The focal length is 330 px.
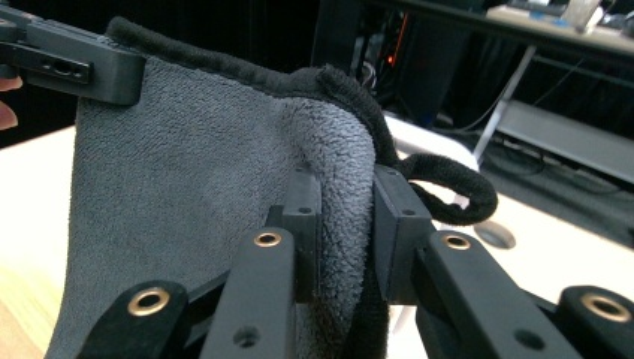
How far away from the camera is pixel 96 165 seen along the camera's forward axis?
5.75 inches

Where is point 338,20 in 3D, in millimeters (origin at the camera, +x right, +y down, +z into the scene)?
(100, -696, 1403)

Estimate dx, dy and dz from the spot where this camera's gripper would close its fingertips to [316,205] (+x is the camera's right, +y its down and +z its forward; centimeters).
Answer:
(-0.9, -0.2, -3.2)

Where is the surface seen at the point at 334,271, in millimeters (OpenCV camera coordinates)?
(5, 24, 87)

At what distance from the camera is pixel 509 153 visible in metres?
1.768

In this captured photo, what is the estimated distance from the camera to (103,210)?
0.147 meters

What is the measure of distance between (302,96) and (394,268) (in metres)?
0.060

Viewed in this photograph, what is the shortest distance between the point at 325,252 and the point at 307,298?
1.3 centimetres

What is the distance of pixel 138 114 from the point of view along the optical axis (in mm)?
143

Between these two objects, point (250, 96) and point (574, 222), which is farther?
point (574, 222)

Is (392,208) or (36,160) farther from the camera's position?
(36,160)

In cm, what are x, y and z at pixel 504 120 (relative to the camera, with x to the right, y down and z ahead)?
(84.3, -26.8, 143.9)

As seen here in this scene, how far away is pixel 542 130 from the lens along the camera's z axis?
1.361 m

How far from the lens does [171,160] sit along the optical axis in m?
0.143

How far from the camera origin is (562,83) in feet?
4.887

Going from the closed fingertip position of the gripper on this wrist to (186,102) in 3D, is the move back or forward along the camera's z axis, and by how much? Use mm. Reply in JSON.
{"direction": "forward", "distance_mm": 26}

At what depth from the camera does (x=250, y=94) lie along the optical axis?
123 mm

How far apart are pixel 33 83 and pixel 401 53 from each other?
2000mm

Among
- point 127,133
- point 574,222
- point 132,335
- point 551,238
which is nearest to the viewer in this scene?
point 132,335

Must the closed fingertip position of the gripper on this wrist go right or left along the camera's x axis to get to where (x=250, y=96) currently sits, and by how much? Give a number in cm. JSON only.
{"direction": "left", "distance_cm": 3.4}

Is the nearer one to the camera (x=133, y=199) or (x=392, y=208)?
(x=392, y=208)

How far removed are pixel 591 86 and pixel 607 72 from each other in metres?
0.074

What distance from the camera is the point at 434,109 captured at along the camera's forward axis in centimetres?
150.5

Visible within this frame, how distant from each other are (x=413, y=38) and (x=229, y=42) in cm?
99.1

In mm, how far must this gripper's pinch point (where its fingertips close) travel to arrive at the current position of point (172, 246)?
78

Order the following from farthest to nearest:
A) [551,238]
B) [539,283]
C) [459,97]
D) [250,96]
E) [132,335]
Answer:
[459,97] > [551,238] > [539,283] > [250,96] > [132,335]

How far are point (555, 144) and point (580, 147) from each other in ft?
0.277
